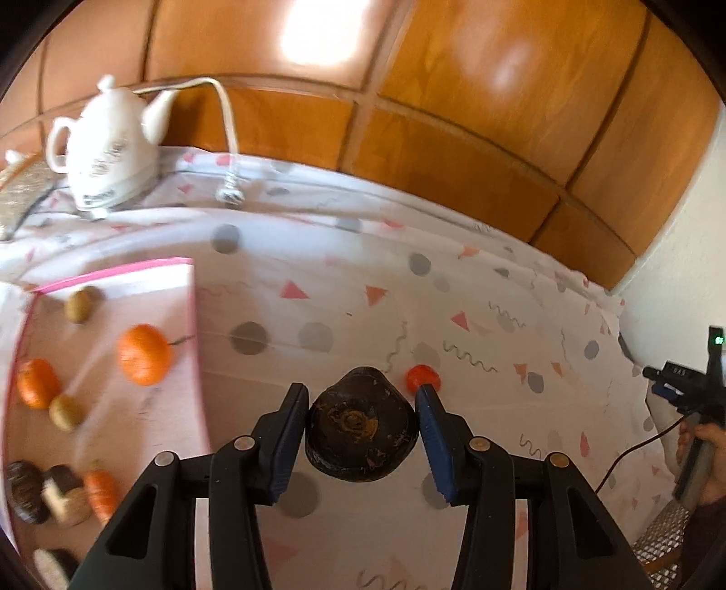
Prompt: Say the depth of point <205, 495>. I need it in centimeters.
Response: Maybe 6.0 centimeters.

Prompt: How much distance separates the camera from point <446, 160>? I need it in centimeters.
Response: 37.1 centimeters or so.

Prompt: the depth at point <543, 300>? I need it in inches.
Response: Roughly 15.0 inches.

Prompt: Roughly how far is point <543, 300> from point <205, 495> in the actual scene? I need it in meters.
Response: Around 0.475 meters, point to point.

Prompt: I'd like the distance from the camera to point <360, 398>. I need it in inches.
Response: Somewhere near 4.2 inches.

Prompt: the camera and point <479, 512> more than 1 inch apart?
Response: Yes.

